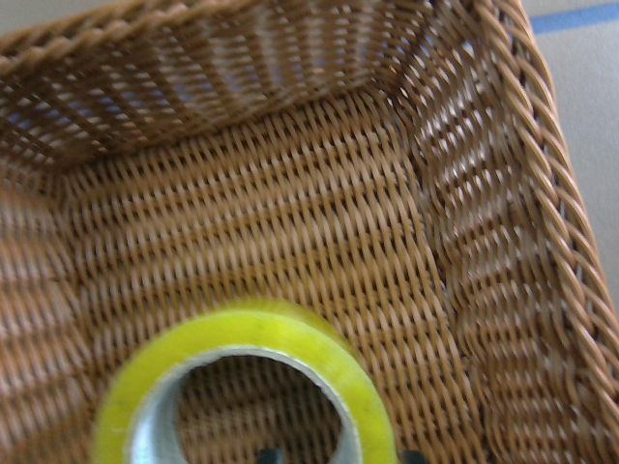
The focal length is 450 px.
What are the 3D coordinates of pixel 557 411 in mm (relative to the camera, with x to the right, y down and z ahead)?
(93, 66, 168)

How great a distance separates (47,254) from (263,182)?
10.6 cm

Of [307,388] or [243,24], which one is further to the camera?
[307,388]

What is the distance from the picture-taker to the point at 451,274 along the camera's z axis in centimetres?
20.7

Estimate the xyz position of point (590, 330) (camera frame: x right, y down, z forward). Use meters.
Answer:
(0.096, 0.033, 0.154)

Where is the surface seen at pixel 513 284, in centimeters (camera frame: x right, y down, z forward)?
(8.0, 2.0, 17.8)

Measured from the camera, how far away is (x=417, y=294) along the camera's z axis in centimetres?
21.2

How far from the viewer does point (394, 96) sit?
0.22 metres

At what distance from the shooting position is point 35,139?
0.20 meters

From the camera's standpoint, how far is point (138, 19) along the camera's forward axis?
0.561 ft

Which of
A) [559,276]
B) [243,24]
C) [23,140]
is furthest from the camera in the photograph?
[23,140]

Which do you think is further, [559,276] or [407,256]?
[407,256]

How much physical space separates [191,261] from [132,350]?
0.05 meters

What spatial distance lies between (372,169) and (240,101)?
0.233ft

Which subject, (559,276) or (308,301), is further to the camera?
(308,301)

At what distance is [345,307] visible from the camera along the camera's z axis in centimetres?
21.6

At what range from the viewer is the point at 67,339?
0.678 feet

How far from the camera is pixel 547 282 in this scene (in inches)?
6.50

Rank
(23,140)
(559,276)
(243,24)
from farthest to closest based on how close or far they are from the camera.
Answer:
(23,140) → (243,24) → (559,276)

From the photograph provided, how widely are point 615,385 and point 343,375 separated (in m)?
0.09

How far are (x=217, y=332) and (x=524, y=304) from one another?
0.385 feet

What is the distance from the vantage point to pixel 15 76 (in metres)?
0.18

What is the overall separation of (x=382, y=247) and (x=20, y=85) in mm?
170
